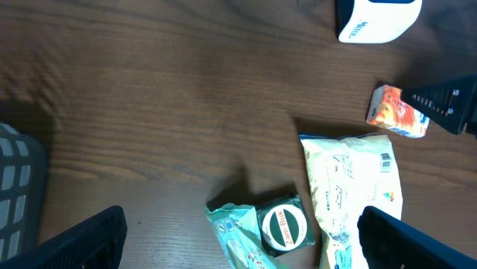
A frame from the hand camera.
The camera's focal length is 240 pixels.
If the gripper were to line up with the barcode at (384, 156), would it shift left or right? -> Right, I think.
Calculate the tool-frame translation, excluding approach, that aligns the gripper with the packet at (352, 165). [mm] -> To line the gripper up with the packet at (352, 165) in its own frame, it should move 128 mm to the right and 80 mm down.
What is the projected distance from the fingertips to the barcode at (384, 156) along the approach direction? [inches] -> About 7.2 in along the axis.
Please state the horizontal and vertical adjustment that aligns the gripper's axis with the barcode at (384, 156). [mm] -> Move 177 mm to the right and 81 mm down.
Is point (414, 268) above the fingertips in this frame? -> No.
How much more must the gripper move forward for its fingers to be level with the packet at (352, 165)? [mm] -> 162 mm in the pointing direction.
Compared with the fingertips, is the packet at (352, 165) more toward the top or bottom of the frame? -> The packet at (352, 165) is closer to the top edge than the fingertips.
